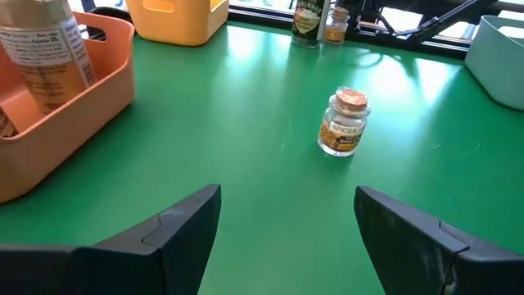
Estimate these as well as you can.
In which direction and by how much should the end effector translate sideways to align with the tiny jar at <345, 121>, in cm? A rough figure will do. right: 6 cm
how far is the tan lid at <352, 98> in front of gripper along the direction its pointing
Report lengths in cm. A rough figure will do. about 14 cm
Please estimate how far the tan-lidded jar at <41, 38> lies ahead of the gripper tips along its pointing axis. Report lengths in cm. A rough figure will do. about 13 cm
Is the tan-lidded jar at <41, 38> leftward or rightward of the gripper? left
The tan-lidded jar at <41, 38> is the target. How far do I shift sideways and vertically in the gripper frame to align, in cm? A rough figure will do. left: 19 cm and up: 7 cm
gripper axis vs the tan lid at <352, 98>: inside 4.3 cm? no
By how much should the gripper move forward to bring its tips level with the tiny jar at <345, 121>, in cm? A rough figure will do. about 14 cm
